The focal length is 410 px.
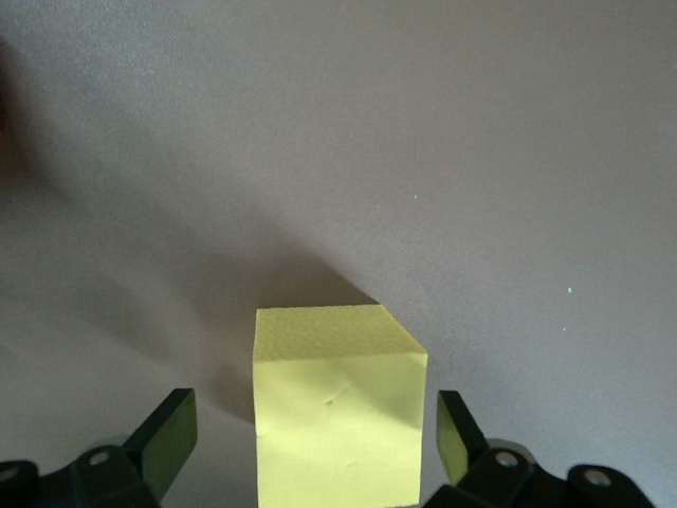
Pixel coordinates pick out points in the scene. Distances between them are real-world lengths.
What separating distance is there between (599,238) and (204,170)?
201mm

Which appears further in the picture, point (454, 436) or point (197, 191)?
point (197, 191)

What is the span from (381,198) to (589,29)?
12.9 centimetres

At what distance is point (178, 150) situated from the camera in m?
0.173

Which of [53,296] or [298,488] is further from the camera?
[53,296]

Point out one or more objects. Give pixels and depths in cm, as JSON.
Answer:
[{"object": "yellow block", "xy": [337, 407], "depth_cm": 13.9}]

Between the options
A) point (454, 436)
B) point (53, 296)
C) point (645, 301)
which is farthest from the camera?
point (645, 301)

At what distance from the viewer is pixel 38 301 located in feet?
0.569

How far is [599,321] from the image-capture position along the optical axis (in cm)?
22.5

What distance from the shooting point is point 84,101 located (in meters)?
0.164

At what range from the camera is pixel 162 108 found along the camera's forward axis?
169 mm

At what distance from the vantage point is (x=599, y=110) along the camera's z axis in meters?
0.203

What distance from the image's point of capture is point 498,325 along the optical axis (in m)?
0.214

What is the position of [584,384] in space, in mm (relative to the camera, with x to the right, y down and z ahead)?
(138, 72, 231)

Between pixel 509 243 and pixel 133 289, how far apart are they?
180 mm

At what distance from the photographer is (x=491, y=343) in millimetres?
215

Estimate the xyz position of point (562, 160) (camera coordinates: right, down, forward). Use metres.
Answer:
(0.110, -0.049, 0.204)

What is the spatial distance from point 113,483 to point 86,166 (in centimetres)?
12.9
